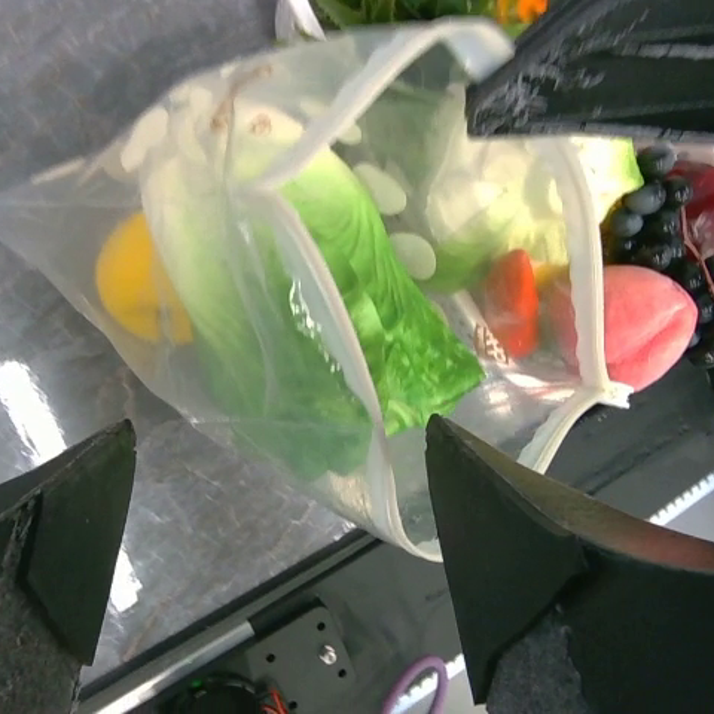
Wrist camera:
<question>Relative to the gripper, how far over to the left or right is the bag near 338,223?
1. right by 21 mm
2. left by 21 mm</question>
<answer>1.</answer>
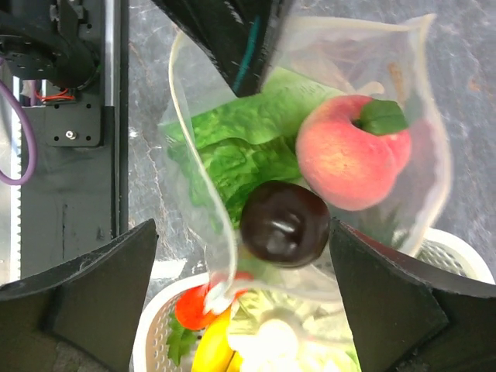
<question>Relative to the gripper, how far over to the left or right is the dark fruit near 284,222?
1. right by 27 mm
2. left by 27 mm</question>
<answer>1.</answer>
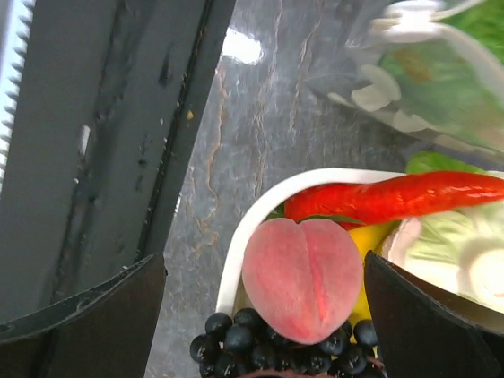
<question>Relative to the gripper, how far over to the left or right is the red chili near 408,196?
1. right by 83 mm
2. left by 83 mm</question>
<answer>1.</answer>
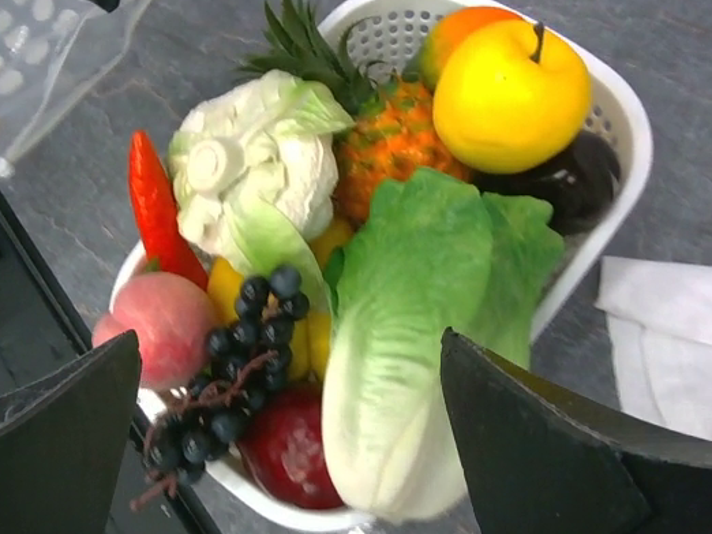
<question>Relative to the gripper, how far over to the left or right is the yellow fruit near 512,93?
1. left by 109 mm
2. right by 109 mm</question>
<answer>2.</answer>
